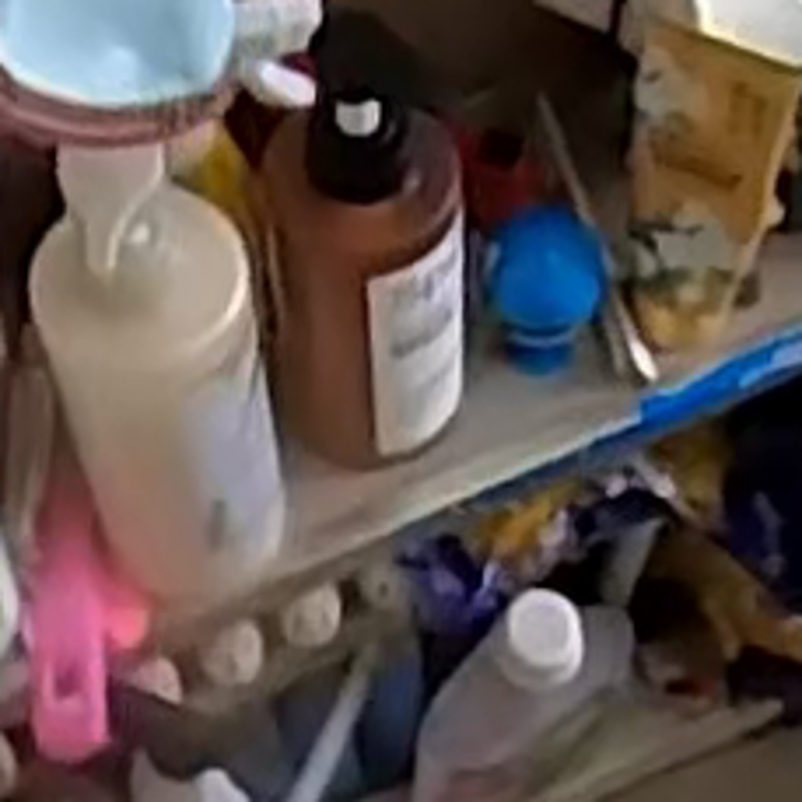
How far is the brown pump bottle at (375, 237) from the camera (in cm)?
83.6
